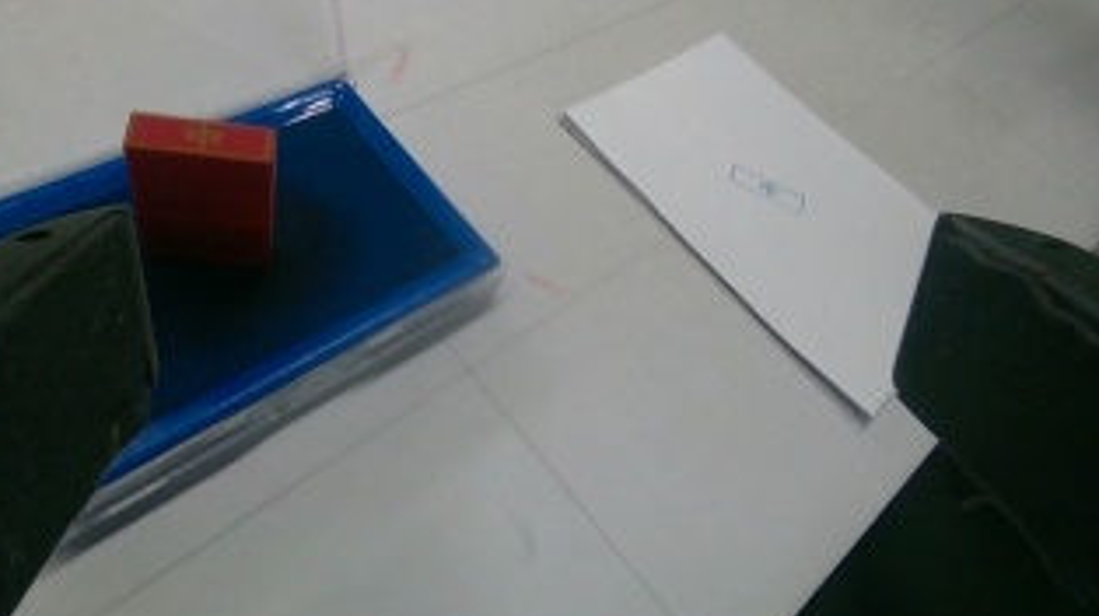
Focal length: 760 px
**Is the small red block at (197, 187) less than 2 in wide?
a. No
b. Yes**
b. Yes

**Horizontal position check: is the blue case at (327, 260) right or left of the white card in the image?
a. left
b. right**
a. left

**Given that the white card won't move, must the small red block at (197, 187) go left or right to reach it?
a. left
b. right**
b. right

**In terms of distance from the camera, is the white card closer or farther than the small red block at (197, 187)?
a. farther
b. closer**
a. farther

